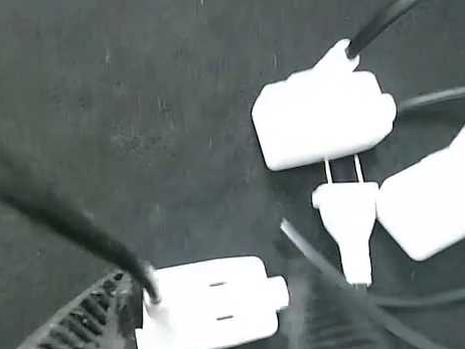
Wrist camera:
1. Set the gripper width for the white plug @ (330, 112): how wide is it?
0.037 m.
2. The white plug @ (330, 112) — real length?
0.052 m.
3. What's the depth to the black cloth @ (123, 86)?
0.199 m.
